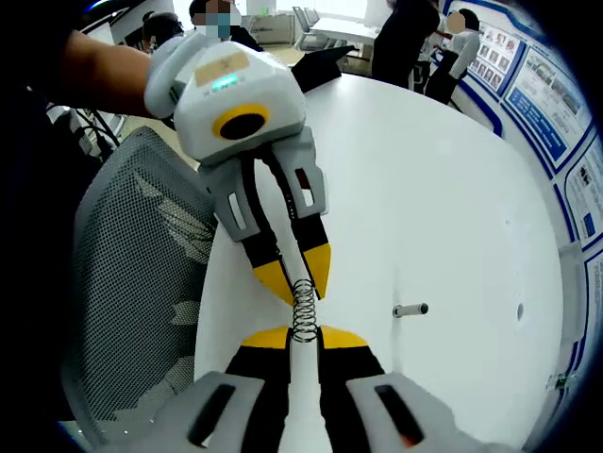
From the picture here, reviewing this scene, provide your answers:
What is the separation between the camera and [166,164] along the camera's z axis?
18.8 centimetres

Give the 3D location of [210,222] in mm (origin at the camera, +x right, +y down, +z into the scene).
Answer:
(-132, -7, 271)

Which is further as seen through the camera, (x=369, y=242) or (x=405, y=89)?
(x=405, y=89)

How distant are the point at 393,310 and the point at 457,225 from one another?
192 mm

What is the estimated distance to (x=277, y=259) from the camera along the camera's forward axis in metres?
0.140

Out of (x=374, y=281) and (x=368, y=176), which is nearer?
(x=374, y=281)

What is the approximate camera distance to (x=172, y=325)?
0.641 feet

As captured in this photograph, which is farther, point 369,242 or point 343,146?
point 343,146

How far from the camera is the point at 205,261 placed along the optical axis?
0.870ft

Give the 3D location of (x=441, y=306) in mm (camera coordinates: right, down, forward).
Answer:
(192, 108, 209)

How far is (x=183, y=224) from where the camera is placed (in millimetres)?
229

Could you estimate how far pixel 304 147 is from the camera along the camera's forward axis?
12.9cm

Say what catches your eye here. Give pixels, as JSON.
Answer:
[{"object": "spring", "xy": [303, 306]}, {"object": "mesh chair", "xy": [142, 284]}]

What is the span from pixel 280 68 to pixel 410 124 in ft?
1.457

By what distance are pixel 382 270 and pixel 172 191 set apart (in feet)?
0.918

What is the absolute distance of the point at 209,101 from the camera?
63 mm

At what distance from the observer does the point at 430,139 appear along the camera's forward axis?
35.8cm

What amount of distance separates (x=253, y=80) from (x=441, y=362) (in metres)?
0.340
